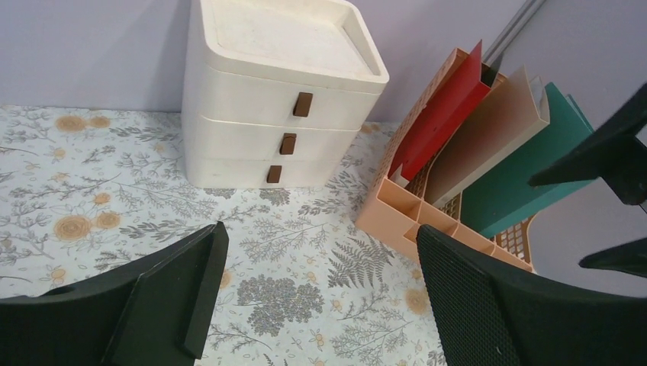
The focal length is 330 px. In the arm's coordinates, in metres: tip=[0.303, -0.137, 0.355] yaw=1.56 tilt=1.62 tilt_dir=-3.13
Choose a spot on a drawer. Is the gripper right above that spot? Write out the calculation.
Drawer: pixel (223, 140)
Where the gripper would land: below the image
Gap right in the image ≈ -0.070 m
Gap up in the image ≈ 0.286 m
Image right, in the arm's axes = (cos(yaw), sin(yaw)) = (cos(1.56), sin(1.56)) = (0.011, 1.000)
Image up, in the arm's axes = (-sin(yaw), cos(yaw)) = (-1.000, 0.011)
Move = gap right · image right + gap up · image up = -0.070 · (0.011, 1.000) + 0.286 · (-1.000, 0.011) = (-0.287, -0.067) m
Target = tip + move = (0.303, -0.137) + (-0.287, -0.067) = (0.016, -0.204) m
Distance to move = √((-0.287)² + (-0.067)²) = 0.295 m
Lined up (within 0.02 m)? 0.295 ≥ 0.02, so no
